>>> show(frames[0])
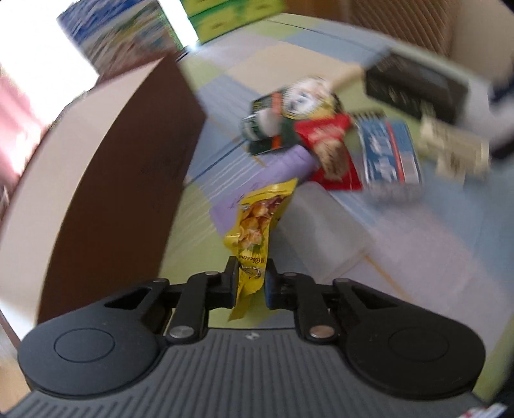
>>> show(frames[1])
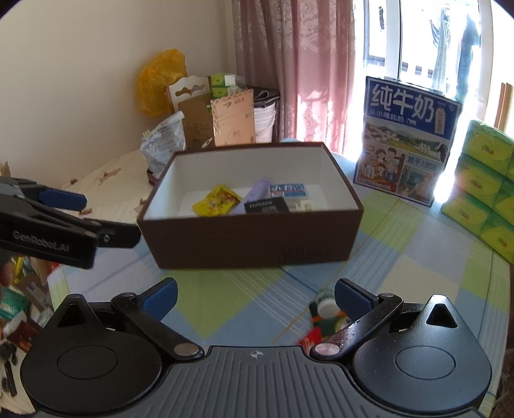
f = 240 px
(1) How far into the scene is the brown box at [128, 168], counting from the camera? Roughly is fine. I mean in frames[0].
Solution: 7 inches
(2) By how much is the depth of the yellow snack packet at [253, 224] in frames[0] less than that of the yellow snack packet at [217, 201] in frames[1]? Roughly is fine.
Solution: 16 inches
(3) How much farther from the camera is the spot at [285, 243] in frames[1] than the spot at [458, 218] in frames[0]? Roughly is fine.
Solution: 8 inches
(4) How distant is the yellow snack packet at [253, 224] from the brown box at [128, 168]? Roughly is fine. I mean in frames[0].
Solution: 5 inches
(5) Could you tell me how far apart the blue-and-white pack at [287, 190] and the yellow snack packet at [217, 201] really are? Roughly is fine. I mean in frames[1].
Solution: 6 inches
